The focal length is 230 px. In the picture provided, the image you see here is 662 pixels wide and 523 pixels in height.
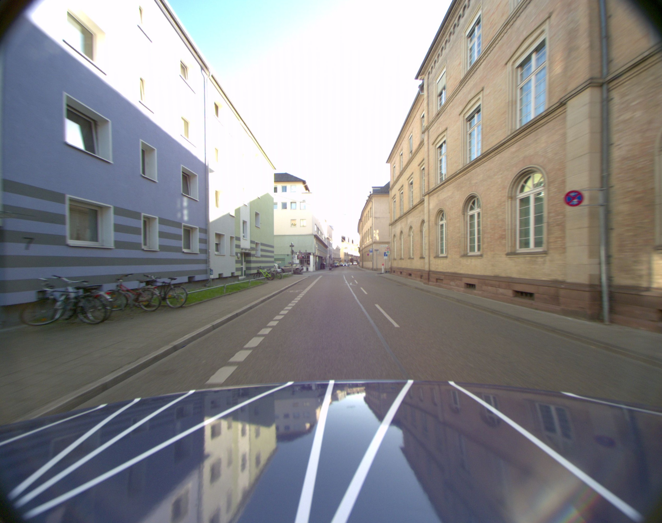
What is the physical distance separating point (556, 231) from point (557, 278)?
1.35 m

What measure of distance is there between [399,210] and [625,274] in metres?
19.4

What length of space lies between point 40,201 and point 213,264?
26.5 ft

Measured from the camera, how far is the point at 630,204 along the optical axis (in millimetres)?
5276

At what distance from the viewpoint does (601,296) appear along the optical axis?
223 inches

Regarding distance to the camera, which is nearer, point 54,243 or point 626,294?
point 626,294

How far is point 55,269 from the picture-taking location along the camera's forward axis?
19.8ft

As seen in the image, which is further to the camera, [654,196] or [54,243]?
[54,243]

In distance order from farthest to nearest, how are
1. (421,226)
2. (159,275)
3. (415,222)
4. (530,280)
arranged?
(415,222) → (421,226) → (159,275) → (530,280)

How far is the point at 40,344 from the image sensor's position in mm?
4613

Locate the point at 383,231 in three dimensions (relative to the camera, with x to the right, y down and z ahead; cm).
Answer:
(873, -554, 3977)

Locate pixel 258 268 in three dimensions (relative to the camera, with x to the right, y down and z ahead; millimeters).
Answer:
(-6718, 372, 21250)

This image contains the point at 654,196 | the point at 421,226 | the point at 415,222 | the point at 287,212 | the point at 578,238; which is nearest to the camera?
the point at 654,196

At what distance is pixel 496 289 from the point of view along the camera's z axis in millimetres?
8905

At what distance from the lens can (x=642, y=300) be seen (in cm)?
503

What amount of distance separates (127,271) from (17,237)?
2.90 meters

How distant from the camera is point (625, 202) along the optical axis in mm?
5364

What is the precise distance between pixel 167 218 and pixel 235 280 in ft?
25.0

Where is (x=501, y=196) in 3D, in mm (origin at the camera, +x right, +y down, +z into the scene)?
(6349, -2538, 8700)

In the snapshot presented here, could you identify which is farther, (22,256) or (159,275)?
(159,275)

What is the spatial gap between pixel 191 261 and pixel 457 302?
12.5 meters

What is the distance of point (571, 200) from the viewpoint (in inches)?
218

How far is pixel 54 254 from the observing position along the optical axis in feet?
19.8
